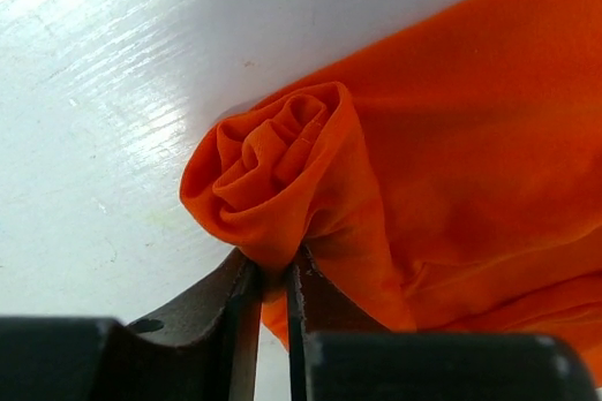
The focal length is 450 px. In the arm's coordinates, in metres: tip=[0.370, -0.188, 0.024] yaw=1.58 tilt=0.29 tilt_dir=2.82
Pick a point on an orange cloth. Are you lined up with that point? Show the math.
Orange cloth: pixel (465, 171)
Going straight down, the gripper lands at: (275, 244)
Offset right in the image ≈ 0.062 m
Offset up in the image ≈ 0.020 m
Image right, in the arm's axes = (cos(yaw), sin(yaw)) = (cos(1.58), sin(1.58)) = (-0.009, 1.000)
Image up, in the arm's axes = (-sin(yaw), cos(yaw)) = (-1.000, -0.009)
Move = offset right × image right + offset up × image up = 0.062 × (-0.009, 1.000) + 0.020 × (-1.000, -0.009) = (-0.021, 0.062) m
Target = tip + move = (0.370, -0.188) + (-0.021, 0.062) = (0.349, -0.126) m
Distance to move = √((-0.021)² + 0.062²) = 0.065 m
Lined up (within 0.02 m)? 0.065 ≥ 0.02, so no
